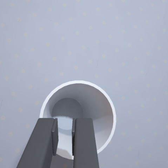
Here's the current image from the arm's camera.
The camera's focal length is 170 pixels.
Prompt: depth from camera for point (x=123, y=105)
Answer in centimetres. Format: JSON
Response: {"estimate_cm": 29.7}

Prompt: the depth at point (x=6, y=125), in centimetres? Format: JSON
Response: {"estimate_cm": 25.3}

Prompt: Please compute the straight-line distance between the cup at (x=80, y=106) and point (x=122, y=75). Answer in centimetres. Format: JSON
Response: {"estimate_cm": 9.4}

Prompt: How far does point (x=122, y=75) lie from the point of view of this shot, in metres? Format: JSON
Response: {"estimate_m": 0.303}

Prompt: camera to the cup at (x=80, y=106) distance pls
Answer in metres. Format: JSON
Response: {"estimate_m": 0.276}

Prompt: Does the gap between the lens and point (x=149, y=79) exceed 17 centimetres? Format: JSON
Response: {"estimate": true}

